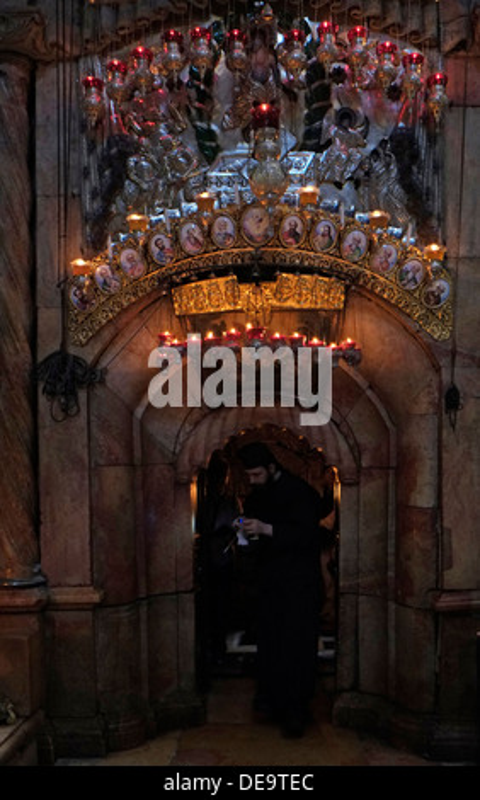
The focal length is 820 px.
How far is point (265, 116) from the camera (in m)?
6.348
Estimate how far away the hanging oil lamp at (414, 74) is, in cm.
665.2
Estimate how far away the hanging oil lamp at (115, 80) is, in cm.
679.7
